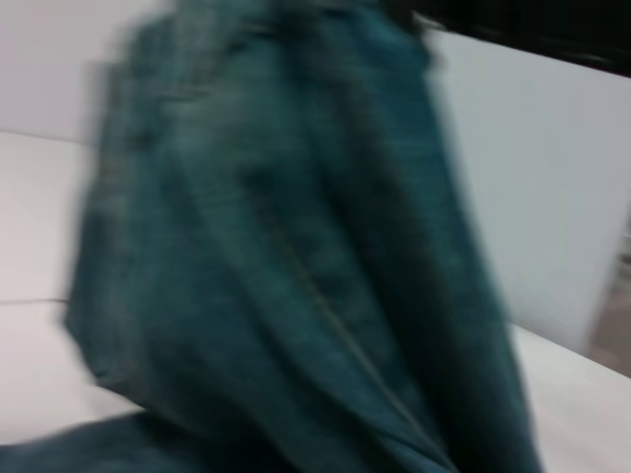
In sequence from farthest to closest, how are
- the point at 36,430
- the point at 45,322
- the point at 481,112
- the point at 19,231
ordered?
the point at 481,112, the point at 19,231, the point at 45,322, the point at 36,430

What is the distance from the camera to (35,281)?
45.9 cm

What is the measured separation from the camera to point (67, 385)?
337mm

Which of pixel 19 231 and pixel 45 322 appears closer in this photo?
pixel 45 322

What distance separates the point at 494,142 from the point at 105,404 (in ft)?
1.952

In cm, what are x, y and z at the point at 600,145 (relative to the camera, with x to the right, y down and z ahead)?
(32.9, -10.6, 68.4)

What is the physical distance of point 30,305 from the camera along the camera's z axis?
41.7 cm

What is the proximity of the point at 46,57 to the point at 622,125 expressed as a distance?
771 mm

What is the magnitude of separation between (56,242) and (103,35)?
49.3cm

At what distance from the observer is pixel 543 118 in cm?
72.4

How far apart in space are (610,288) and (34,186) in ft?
2.226

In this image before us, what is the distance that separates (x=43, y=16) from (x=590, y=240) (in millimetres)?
781

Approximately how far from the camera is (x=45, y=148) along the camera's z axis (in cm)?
93.7

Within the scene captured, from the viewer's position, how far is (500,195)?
0.763m

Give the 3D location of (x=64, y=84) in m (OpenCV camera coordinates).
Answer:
(-0.371, -0.236, 0.920)

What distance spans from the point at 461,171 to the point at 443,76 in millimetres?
131

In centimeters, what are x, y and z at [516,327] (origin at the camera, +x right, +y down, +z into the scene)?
(25.3, 10.8, 73.8)

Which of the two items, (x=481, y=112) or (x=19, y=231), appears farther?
(x=481, y=112)

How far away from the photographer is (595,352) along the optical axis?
2.311 feet

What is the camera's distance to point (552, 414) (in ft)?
1.630

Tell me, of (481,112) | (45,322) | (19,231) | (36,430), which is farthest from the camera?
(481,112)

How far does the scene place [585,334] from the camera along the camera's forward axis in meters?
0.699

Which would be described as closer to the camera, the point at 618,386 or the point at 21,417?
the point at 21,417
